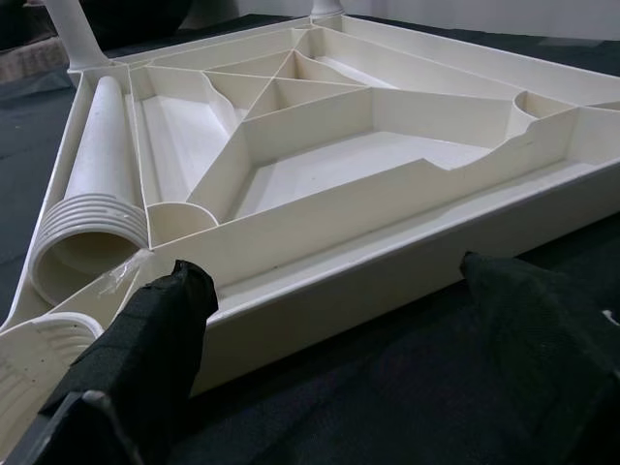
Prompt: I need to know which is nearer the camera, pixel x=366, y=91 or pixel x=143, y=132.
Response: Pixel x=366, y=91

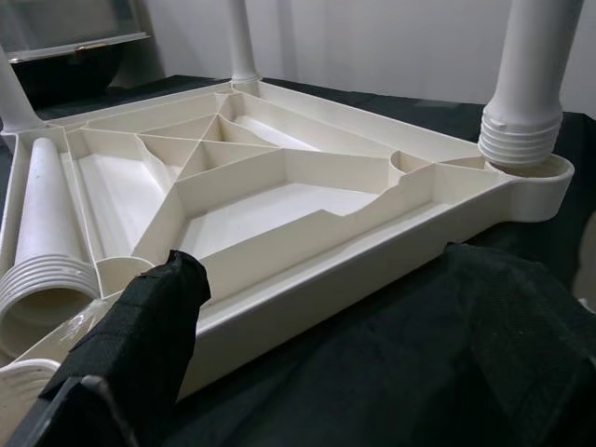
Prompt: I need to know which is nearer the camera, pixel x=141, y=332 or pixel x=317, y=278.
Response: Pixel x=141, y=332

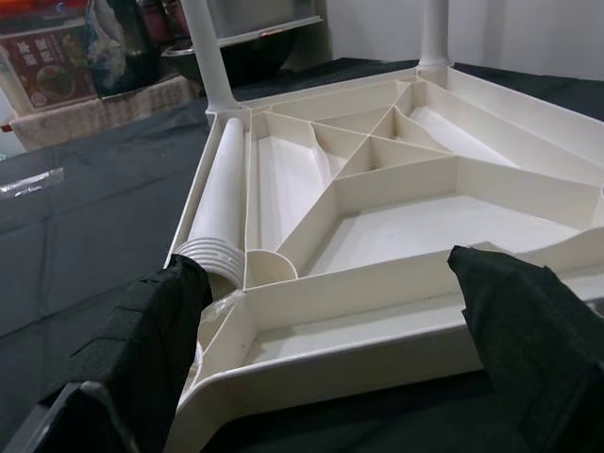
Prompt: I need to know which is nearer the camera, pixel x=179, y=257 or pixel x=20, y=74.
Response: Pixel x=179, y=257

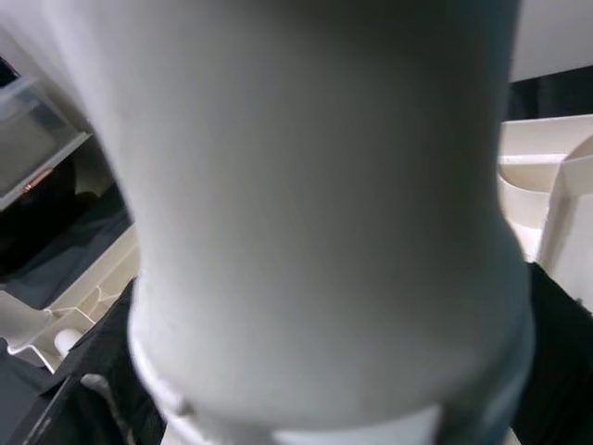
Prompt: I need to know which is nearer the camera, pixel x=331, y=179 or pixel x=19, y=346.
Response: Pixel x=331, y=179

